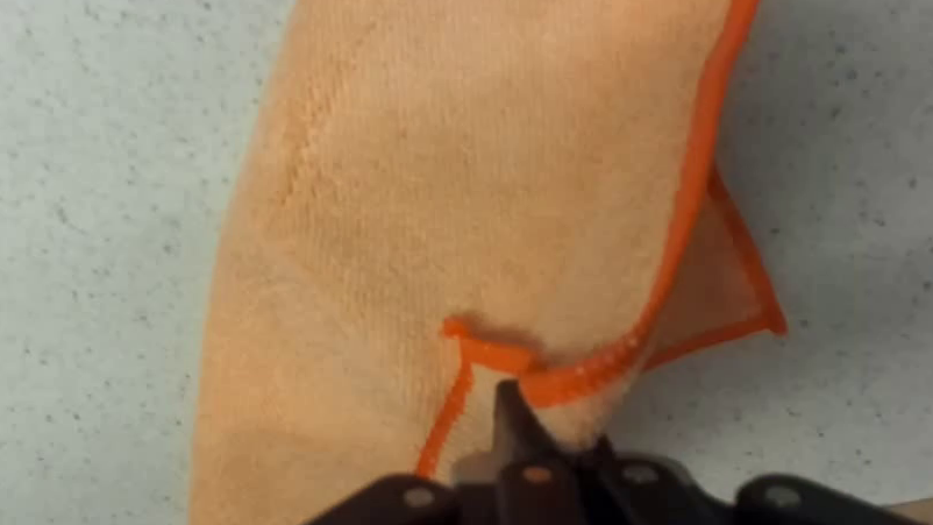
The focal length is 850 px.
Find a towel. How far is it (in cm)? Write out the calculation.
Location: (486, 233)
Edges: (219, 247), (754, 247)
Size in pixels = 754 - 219 = 535 px
Real size ≈ 16.3 cm
Distance = focal length · real size / size in pixels = 850 · 16.3 / 535 = 25.9 cm
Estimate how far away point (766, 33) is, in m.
0.23
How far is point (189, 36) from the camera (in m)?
0.24
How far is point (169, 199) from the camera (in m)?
0.26
